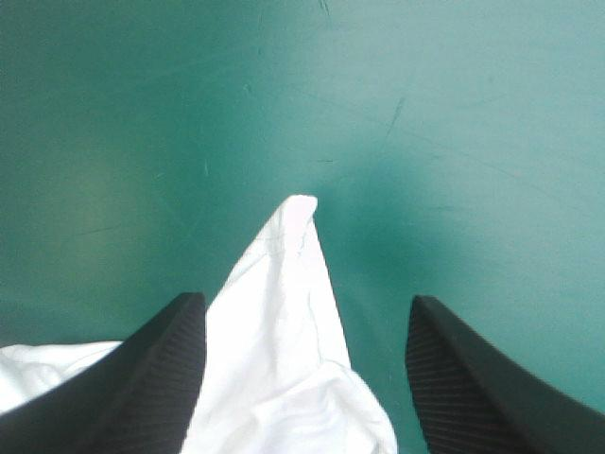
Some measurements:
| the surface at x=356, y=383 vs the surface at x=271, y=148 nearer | the surface at x=356, y=383 |
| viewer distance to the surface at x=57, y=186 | 9 in |
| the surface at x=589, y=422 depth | 3 in |
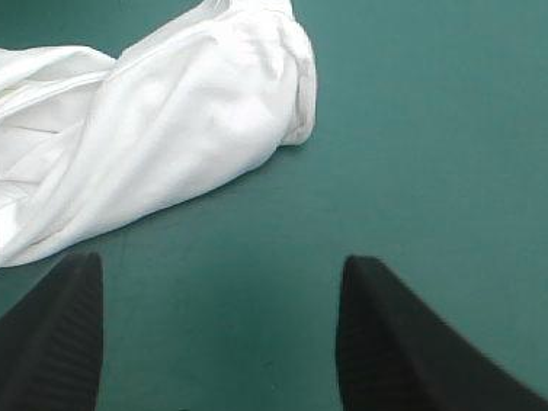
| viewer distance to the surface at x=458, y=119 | 14 in |
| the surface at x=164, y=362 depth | 14 in |
